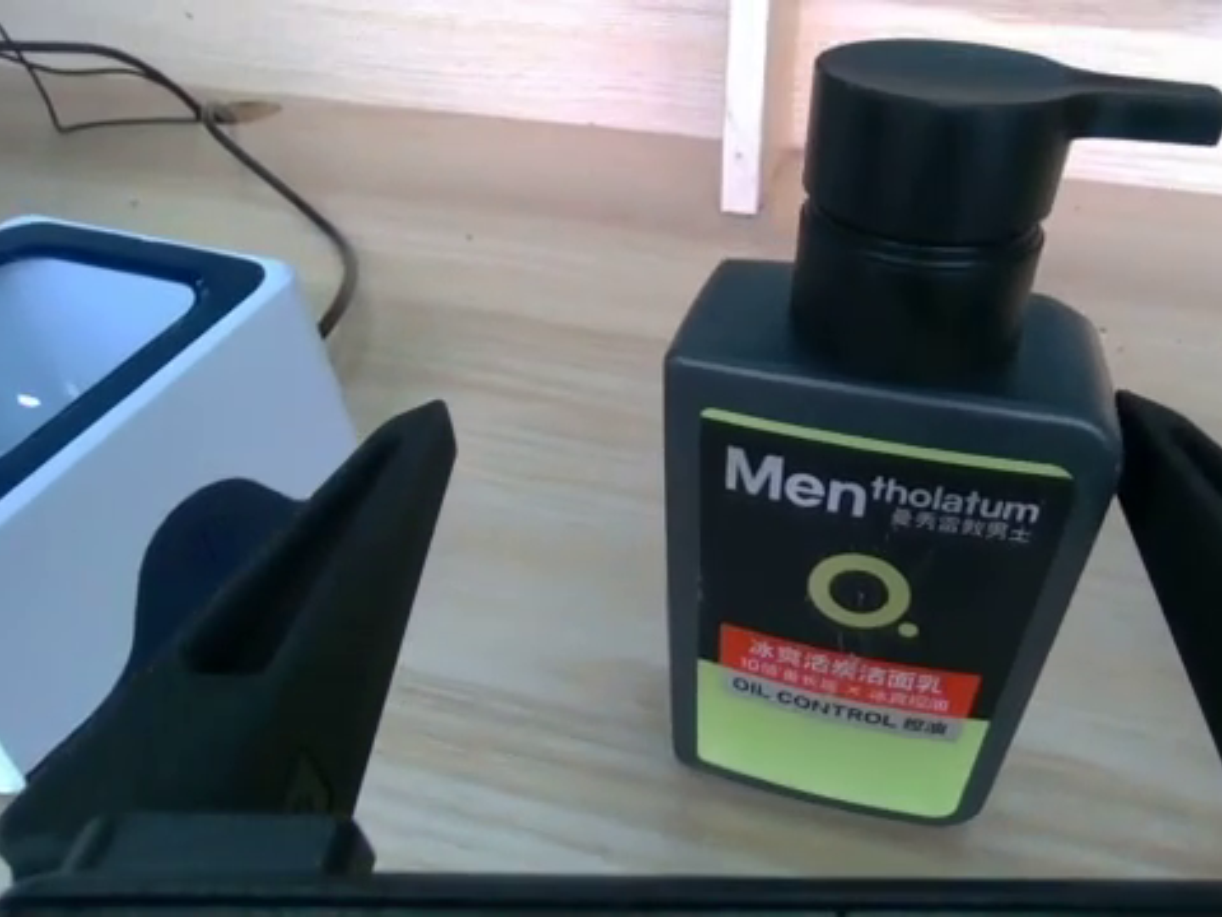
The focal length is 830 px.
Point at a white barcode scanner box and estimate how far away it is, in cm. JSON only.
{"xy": [171, 378], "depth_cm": 16.7}
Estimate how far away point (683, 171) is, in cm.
42.3
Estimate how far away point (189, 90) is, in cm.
51.5
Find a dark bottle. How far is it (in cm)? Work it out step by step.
Location: (894, 431)
Edge pixels: (675, 341), (1115, 477)
Span in pixels = sqrt((1115 - 675)^2 + (477 - 341)^2) = 461 px
Physical span ≈ 6.2 cm
Distance from the camera = focal length * physical span / span in pixels = 830 * 6.2 / 461 = 11.2 cm
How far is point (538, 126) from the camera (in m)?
0.473
